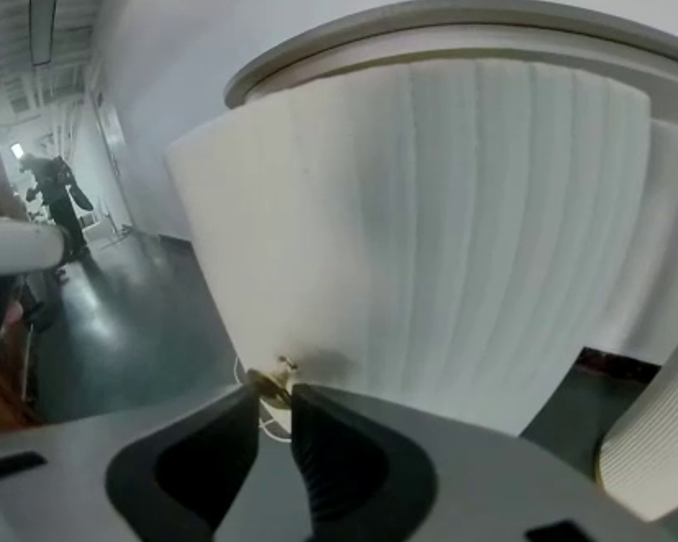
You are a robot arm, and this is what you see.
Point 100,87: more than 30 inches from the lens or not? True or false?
True.
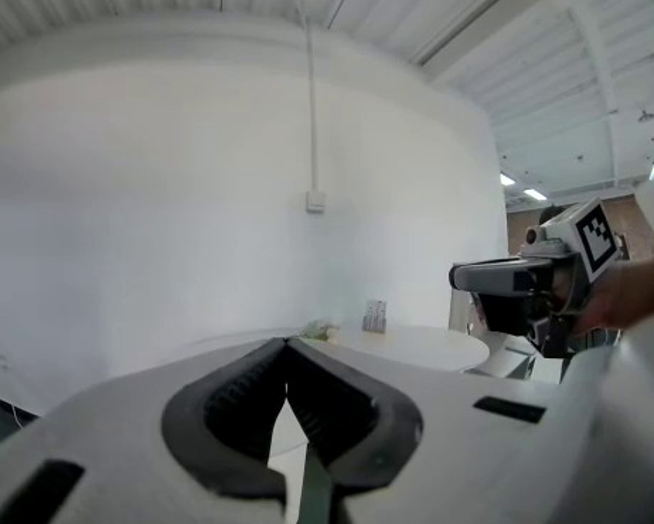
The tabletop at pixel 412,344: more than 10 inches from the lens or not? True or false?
True.
